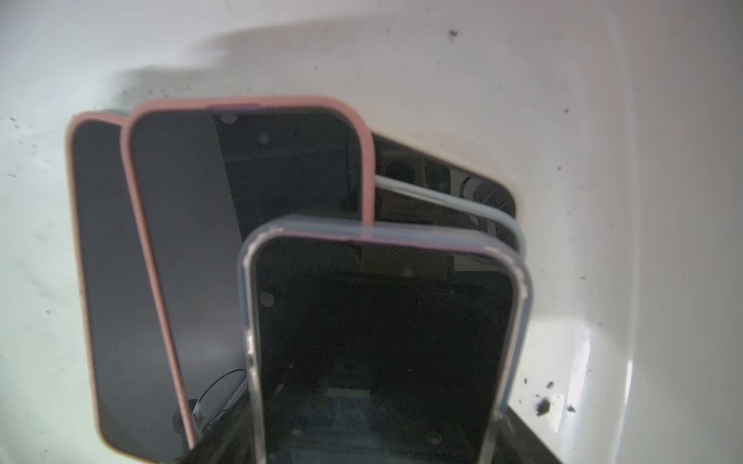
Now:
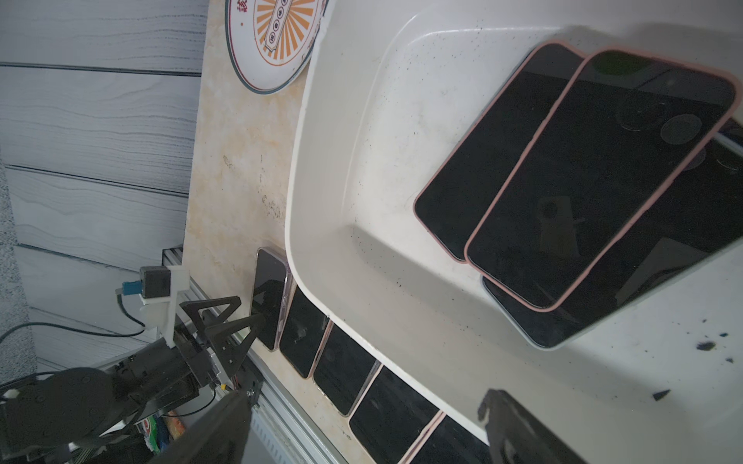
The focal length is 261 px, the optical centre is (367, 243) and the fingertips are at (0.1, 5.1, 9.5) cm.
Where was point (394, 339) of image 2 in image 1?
out of view
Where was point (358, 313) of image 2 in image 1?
out of view
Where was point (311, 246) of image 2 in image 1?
out of view
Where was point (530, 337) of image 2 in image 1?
out of view
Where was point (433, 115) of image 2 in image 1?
[54, 274]
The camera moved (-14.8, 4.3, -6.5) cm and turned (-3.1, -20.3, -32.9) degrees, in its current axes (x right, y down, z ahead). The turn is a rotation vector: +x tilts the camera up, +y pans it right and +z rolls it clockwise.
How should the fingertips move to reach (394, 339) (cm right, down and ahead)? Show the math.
In image 1: out of view, so can't triangulate
Depth ~ 22.4 cm
Right of the camera ~ 2.3 cm
Down from the camera ~ 7.6 cm
From the fingertips = (right, down, depth) - fingertips = (2.3, 7.6, 22.4) - (0.1, 5.1, 9.5) = (2.2, 2.5, 12.9) cm
Between the fingers? no
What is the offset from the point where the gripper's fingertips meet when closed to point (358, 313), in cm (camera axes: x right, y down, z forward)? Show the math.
In image 1: out of view, so can't triangulate
Depth ~ 24.0 cm
Right of the camera ~ -0.9 cm
Down from the camera ~ 5.9 cm
From the fingertips = (right, down, depth) - fingertips = (-0.9, 5.9, 24.0) - (0.1, 5.1, 9.5) = (-1.0, 0.8, 14.5) cm
Between the fingers? no
